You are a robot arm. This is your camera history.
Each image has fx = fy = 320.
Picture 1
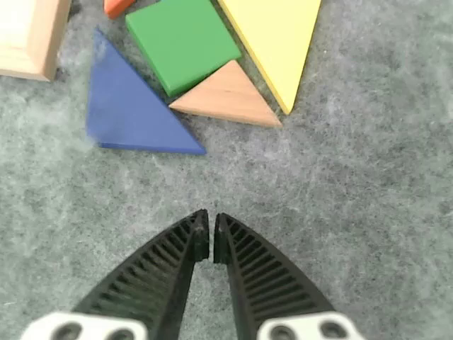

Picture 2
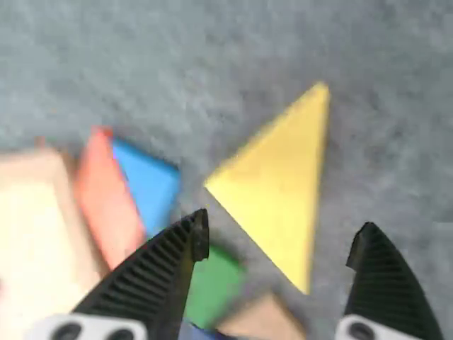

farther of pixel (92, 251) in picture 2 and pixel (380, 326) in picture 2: pixel (92, 251) in picture 2
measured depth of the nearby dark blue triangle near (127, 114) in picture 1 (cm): 13
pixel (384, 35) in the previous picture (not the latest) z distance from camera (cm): 14
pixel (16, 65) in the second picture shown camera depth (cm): 15
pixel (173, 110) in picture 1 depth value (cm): 14
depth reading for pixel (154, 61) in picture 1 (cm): 13
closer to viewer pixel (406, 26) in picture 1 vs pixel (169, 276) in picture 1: pixel (169, 276) in picture 1
